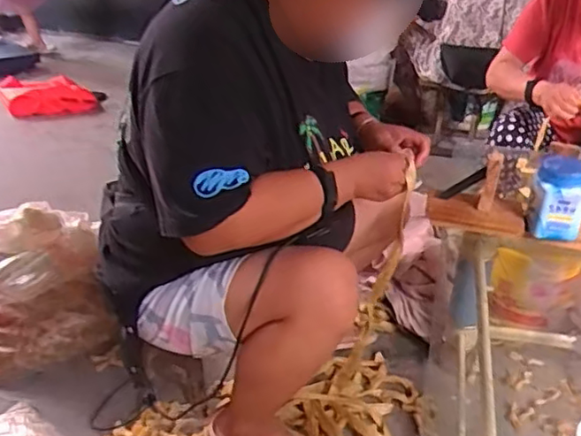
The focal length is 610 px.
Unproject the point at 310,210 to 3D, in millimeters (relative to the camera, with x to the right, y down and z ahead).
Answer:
(30, -11, 869)

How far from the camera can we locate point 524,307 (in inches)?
53.39

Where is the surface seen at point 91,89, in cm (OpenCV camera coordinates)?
(-78.8, -51.6, 259.1)

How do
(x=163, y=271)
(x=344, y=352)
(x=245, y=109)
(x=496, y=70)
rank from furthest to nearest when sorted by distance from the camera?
(x=496, y=70) → (x=344, y=352) → (x=163, y=271) → (x=245, y=109)

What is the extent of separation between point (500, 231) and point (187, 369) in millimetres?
684

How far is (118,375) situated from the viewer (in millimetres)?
1305

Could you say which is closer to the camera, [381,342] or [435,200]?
[435,200]

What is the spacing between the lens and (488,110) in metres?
2.26

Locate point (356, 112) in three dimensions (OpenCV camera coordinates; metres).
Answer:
(0.124, -0.195, 1.120)

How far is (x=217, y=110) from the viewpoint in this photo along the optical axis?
872 mm

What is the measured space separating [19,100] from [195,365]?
5.544 ft

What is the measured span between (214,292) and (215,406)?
0.38m

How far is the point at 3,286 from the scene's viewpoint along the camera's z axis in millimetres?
1240

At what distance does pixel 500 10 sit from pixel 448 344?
4.118ft

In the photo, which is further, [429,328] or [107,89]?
[107,89]

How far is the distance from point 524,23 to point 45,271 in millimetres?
1208

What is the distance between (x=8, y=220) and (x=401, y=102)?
1662mm

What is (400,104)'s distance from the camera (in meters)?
2.54

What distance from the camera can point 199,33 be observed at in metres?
0.81

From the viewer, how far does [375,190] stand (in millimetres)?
909

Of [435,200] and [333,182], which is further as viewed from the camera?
[435,200]

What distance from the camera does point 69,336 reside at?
128.8 centimetres

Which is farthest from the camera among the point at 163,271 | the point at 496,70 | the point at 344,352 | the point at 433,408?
the point at 496,70
